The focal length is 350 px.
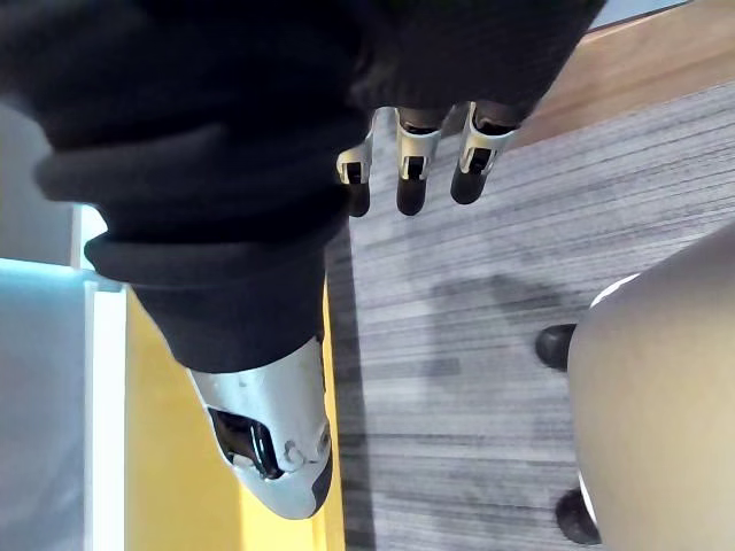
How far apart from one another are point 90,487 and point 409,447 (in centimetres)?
72.8

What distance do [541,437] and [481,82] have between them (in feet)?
2.00

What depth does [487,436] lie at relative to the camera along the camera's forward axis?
1.884 feet

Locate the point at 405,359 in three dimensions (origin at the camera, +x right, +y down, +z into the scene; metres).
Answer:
(0.088, 0.138, 0.653)

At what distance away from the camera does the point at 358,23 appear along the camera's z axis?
4.5 centimetres

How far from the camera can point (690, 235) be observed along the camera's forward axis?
1.624ft

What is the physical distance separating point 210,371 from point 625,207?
0.65 metres

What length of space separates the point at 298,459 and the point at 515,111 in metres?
0.11

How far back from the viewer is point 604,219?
54.3 cm

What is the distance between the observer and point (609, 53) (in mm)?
425

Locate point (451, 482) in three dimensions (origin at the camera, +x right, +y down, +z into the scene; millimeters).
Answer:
(156, 332, 589)

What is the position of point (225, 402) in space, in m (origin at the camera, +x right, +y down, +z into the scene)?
(-0.030, 0.026, 0.078)

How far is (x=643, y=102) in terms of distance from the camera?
524 millimetres

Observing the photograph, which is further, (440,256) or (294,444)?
(440,256)

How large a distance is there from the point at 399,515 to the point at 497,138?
26.61 inches

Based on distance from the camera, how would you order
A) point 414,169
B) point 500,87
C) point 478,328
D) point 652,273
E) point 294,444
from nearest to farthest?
point 500,87 → point 294,444 → point 652,273 → point 414,169 → point 478,328

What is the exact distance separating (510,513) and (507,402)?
16.8 centimetres

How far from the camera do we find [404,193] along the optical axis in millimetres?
187

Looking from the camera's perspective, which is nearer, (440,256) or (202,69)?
(202,69)

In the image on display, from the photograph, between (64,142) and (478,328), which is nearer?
(64,142)

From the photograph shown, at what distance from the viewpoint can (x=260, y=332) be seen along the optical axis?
0.07m

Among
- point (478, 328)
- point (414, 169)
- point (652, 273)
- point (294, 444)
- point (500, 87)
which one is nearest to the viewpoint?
point (500, 87)

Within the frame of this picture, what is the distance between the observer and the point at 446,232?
2.132 feet
